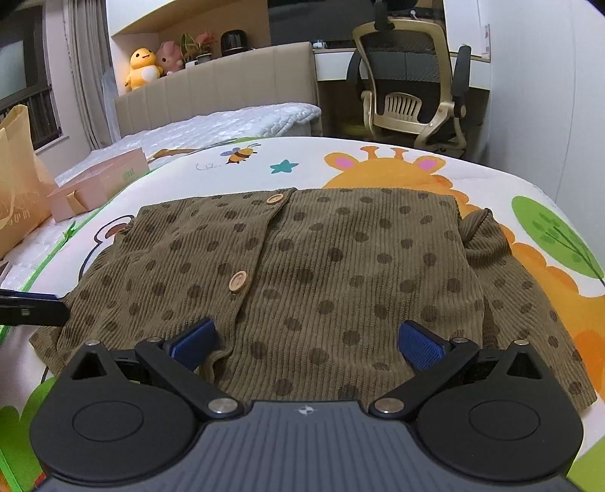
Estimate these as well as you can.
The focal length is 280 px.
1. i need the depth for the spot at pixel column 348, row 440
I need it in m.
0.043 meters
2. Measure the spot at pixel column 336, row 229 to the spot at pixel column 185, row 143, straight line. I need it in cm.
78.9 centimeters
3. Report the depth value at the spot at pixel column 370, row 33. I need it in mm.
853 millimeters
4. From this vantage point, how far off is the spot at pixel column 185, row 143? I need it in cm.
77.1 centimeters
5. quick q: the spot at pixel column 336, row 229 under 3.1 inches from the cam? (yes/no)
no
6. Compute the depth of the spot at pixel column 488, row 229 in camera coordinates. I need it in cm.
19.6 centimeters
